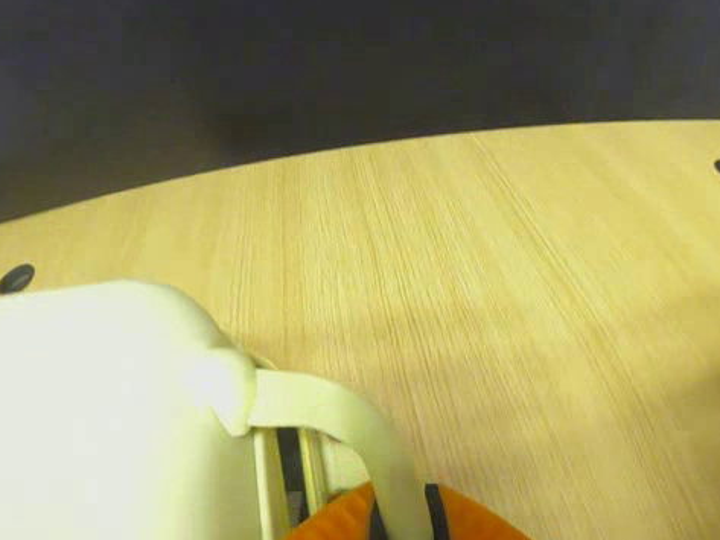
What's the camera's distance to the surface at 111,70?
0.376 m

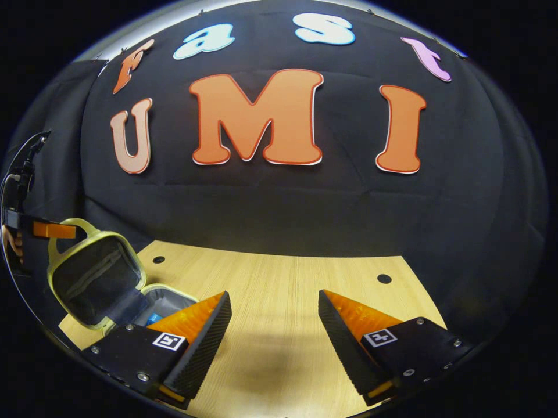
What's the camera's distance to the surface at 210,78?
0.384 m

